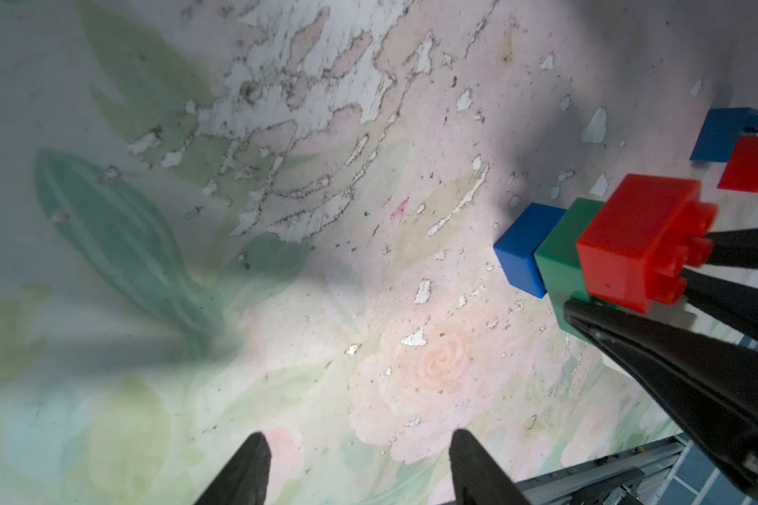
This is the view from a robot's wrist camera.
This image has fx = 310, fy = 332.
Q1. What's the distance from the claw tips to the green brick @ (563, 255)?
A1. about 101 millimetres

Q2. Would the hand remain short of the loose blue brick @ (724, 139) following a 200 millimetres forward move along its axis?
A2. no

Q3. vertical offset of the loose blue brick @ (724, 139) from the tool axis in the gripper's frame?
A3. up 62 millimetres

